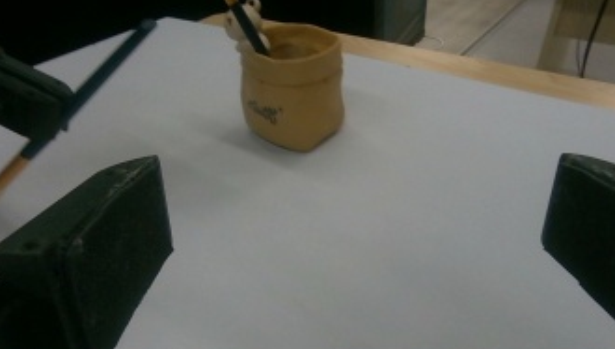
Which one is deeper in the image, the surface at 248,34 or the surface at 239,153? surface at 239,153
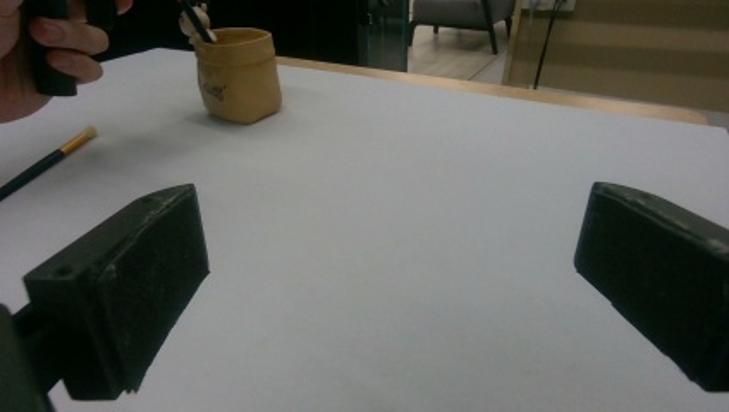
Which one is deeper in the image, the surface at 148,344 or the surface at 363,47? surface at 363,47
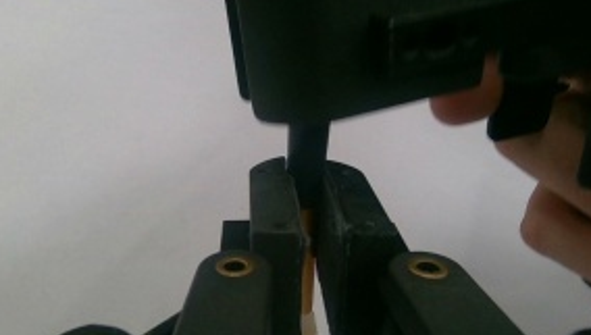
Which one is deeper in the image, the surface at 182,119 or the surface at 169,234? surface at 182,119
